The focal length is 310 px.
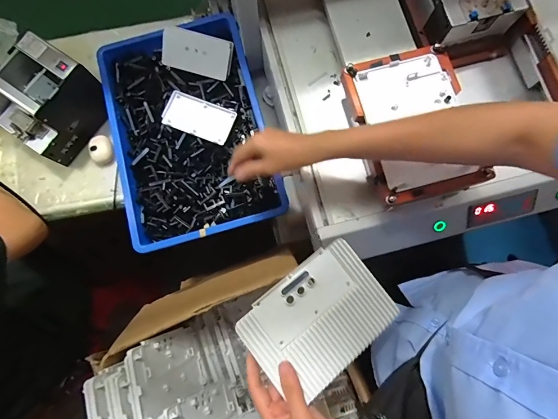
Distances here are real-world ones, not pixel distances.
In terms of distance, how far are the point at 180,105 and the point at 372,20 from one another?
384mm

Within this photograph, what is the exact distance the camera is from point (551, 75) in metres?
0.469

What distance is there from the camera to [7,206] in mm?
622

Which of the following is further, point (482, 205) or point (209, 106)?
point (209, 106)

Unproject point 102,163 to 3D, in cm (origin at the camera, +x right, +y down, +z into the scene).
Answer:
(-37.1, -9.6, 65.8)

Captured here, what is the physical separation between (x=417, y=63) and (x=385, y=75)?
5.0cm

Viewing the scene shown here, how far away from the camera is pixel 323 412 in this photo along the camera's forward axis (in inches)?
24.30

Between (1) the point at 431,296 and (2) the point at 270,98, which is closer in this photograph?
(1) the point at 431,296

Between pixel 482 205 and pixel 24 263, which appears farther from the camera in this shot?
pixel 24 263

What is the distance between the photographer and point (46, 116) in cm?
56.1

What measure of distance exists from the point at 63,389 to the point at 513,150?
1194 millimetres

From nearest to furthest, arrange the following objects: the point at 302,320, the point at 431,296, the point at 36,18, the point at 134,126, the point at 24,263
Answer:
1. the point at 302,320
2. the point at 431,296
3. the point at 134,126
4. the point at 24,263
5. the point at 36,18

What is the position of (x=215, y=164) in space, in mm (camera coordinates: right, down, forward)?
(-126, -90, 626)

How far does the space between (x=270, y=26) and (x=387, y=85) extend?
0.791ft

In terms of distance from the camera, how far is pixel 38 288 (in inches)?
29.66

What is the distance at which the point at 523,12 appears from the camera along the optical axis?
480 mm

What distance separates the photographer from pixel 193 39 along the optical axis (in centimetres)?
62.2

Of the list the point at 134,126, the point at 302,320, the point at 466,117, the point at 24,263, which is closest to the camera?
the point at 466,117

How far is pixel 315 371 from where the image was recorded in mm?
390

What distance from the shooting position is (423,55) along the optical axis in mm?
465

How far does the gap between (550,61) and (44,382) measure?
131.8 centimetres

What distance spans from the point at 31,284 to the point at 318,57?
2.656 ft

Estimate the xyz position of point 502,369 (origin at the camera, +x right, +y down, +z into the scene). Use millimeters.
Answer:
(153, 109, 215)
